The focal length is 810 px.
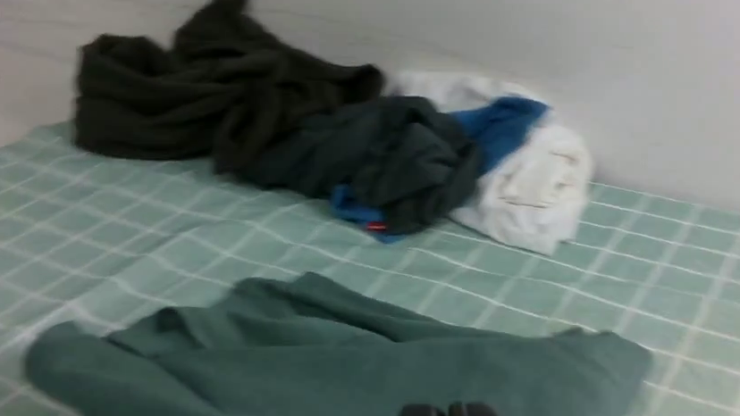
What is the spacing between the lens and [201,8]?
1008mm

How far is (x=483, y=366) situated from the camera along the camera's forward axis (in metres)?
0.493

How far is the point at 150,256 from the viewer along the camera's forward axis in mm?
723

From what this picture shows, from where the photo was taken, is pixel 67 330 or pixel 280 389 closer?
pixel 280 389

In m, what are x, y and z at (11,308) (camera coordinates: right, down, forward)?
(-0.290, 0.082, 0.677)

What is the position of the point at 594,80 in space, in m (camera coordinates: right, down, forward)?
(0.217, -0.123, 0.780)

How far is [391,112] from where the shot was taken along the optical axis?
0.769m

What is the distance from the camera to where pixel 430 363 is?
0.499 metres

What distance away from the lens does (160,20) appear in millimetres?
1089

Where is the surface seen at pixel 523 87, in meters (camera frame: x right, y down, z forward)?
(0.156, -0.123, 0.827)

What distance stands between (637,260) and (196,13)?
631 mm

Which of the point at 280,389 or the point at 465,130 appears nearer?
the point at 280,389

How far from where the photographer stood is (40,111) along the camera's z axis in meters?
1.098

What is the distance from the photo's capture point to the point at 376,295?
0.641 m

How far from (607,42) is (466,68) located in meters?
0.155

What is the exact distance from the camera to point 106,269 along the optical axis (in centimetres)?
72.1

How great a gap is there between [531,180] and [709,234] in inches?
6.59

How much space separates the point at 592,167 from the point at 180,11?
1.848 ft

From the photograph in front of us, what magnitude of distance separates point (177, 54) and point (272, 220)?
31.1cm

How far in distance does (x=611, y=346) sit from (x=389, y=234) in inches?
10.69

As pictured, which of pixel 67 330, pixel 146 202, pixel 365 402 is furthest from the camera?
pixel 146 202

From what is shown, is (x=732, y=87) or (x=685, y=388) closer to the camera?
(x=685, y=388)

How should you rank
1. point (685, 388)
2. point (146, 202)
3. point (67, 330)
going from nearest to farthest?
1. point (685, 388)
2. point (67, 330)
3. point (146, 202)
